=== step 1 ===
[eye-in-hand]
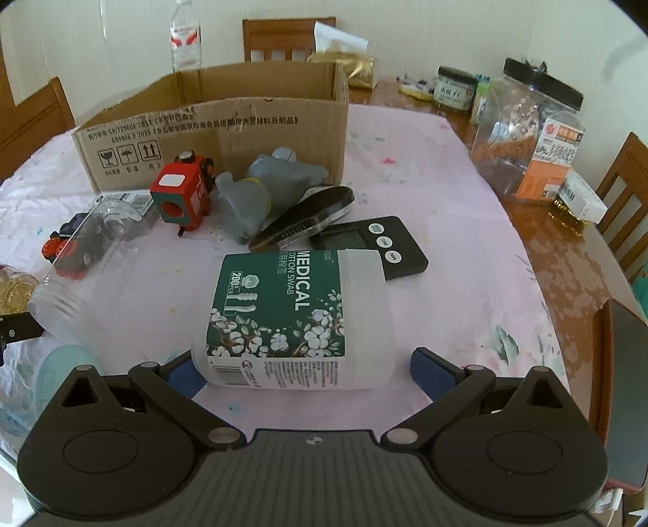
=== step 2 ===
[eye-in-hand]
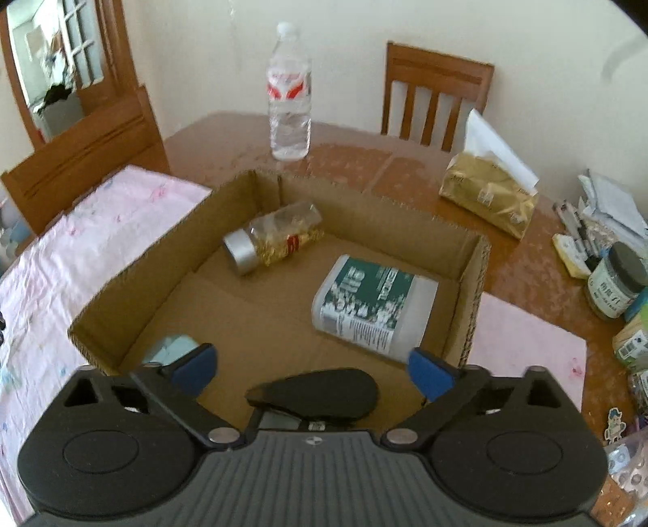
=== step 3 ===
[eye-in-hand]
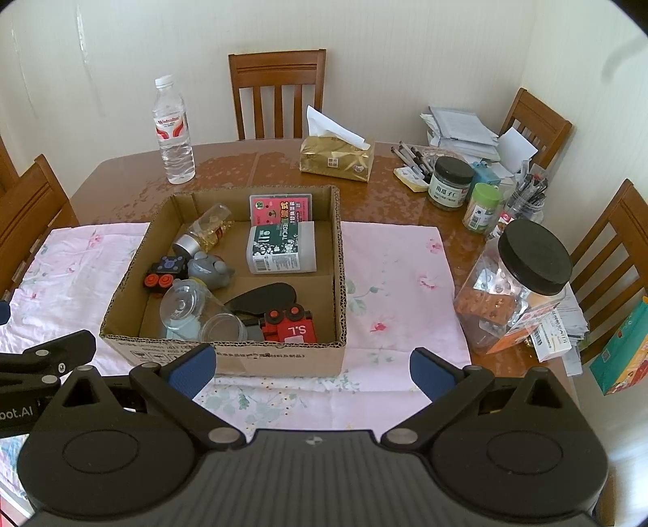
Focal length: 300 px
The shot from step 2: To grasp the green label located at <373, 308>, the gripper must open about 5.4cm.
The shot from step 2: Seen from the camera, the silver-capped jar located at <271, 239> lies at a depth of 26.3cm.
